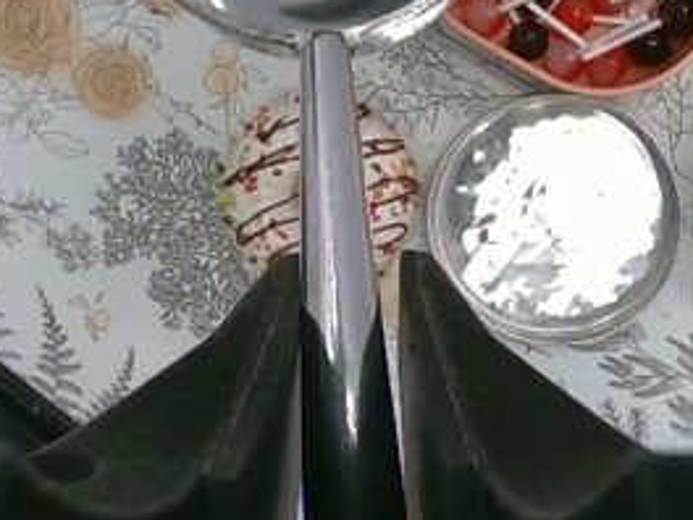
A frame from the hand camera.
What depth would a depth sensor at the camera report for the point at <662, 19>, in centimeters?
About 33.2 centimetres
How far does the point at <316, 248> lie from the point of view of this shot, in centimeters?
About 12.3 centimetres
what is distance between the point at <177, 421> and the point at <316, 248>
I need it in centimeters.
About 3.9 centimetres
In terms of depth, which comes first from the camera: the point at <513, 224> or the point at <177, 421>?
The point at <177, 421>
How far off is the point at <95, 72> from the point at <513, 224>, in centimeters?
About 16.5 centimetres
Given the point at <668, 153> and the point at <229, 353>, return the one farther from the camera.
The point at <668, 153>
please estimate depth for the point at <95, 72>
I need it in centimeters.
About 38.5 centimetres
